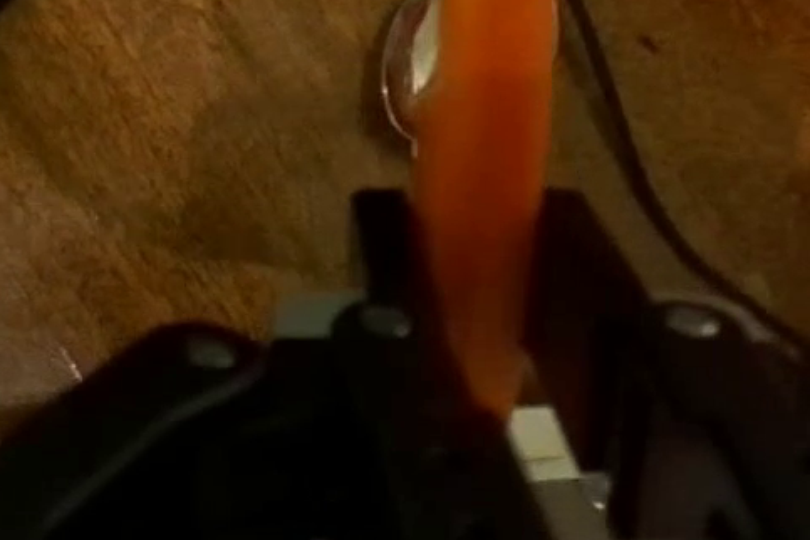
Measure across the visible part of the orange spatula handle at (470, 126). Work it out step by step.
Physical span ≈ 1.6 cm
Edge pixels: (417, 120), (550, 135)
Span in pixels = √((550 - 417)² + (135 - 120)²) = 134 px
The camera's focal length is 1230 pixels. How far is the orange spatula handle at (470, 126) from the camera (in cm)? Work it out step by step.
Distance = focal length · physical span / span in pixels = 1230 · 1.6 / 134 = 14.7 cm
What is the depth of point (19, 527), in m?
0.096
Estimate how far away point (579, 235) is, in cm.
15.1
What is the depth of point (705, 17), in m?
0.354
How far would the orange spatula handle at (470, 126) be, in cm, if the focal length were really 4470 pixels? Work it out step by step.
Distance = focal length · physical span / span in pixels = 4470 · 1.6 / 134 = 53.4 cm
